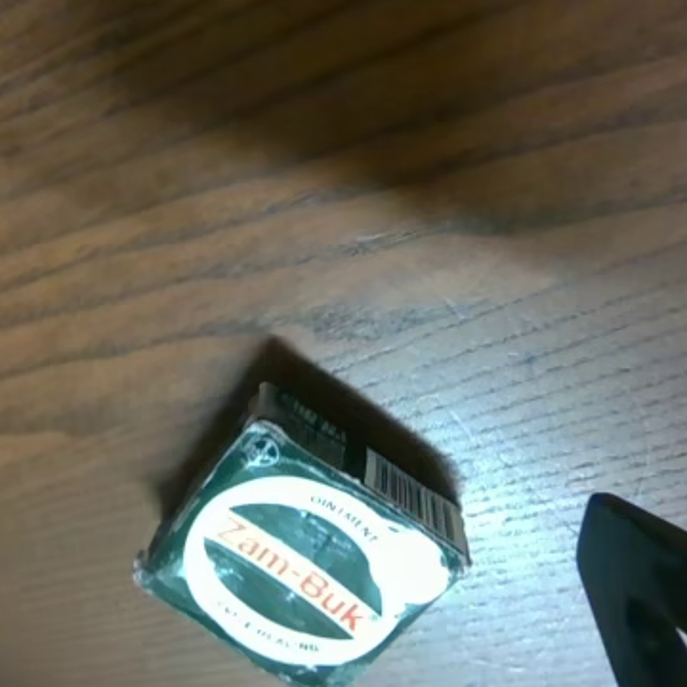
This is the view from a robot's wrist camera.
Query: How far must I translate sideways so my jaws align with the green packet at (308, 552)?
Result: 12 millimeters to the right
Query: depth from camera for the green packet at (308, 552)
Result: 148 millimeters
